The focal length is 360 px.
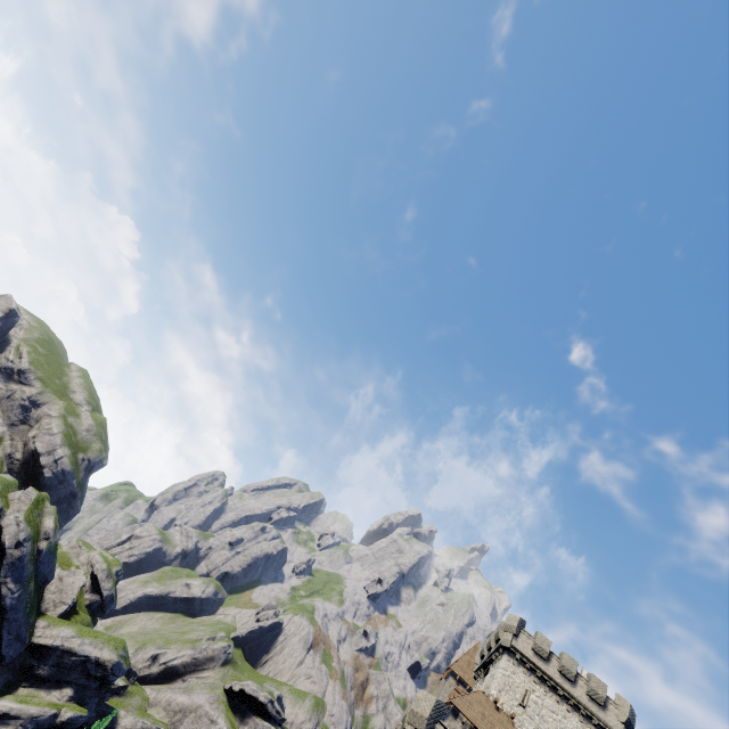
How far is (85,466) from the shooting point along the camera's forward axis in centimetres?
6638

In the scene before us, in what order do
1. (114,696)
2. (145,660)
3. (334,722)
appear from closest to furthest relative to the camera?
1. (114,696)
2. (145,660)
3. (334,722)

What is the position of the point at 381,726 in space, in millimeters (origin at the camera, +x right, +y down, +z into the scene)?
(3611, 79065, 79688)

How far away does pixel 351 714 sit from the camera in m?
76.2

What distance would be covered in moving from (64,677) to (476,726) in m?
44.1

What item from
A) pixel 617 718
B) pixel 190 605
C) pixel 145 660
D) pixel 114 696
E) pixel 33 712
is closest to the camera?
pixel 617 718

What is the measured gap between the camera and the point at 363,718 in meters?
79.3

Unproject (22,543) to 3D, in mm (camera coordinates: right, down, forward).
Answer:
(-36741, 19257, 39125)

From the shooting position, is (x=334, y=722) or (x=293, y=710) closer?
(x=293, y=710)

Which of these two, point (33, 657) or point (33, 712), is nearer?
point (33, 712)

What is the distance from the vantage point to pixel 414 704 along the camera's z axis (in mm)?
22156

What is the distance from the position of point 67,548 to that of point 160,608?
3223 cm

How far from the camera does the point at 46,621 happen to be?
42.0 metres

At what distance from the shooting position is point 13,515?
39.8 meters

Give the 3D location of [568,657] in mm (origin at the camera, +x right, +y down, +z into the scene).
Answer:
(19528, 28013, 34812)

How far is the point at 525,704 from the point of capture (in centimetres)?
3228

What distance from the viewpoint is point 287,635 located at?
79.4m

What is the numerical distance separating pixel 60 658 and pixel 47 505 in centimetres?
1680

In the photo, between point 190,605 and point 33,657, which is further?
point 190,605

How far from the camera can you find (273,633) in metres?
78.6

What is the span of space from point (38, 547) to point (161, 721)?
29.7 metres

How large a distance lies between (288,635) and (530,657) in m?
63.1

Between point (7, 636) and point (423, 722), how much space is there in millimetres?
44183
